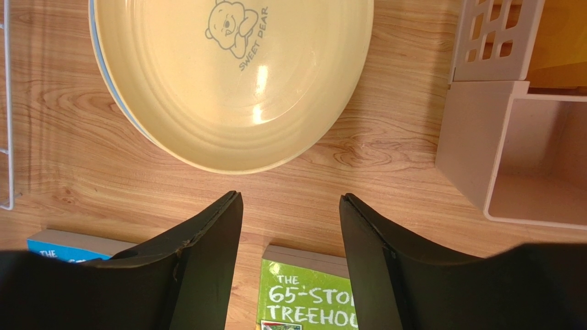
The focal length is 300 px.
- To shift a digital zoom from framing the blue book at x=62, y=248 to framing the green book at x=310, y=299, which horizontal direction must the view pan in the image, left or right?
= right
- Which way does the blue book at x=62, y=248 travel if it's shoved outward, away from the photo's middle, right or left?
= left
